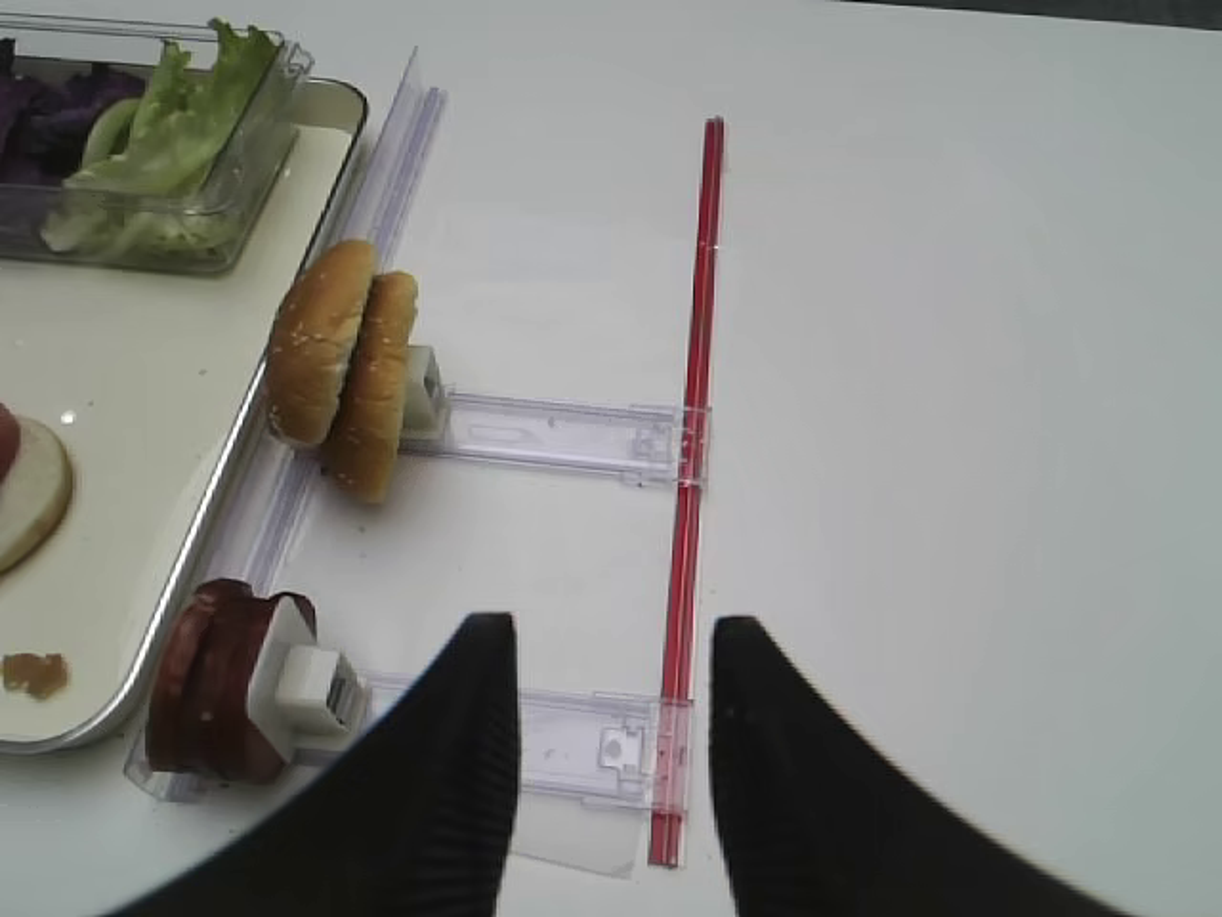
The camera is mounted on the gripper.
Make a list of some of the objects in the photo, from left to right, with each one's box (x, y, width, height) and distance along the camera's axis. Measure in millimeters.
1. round beige food slice: [0, 416, 73, 157], 368 mm
2. clear plastic container: [0, 13, 313, 260], 435 mm
3. metal tray: [0, 78, 369, 677], 415 mm
4. dark red round object: [0, 403, 21, 80], 376 mm
5. purple lettuce: [0, 38, 145, 147], 458 mm
6. small brown food piece: [2, 653, 67, 48], 336 mm
7. green lettuce: [42, 19, 235, 239], 442 mm
8. bread bun: [265, 241, 111, 206], 313 mm
9. bread bun: [323, 271, 95, 233], 339 mm
10. red rod: [649, 117, 75, 750], 350 mm

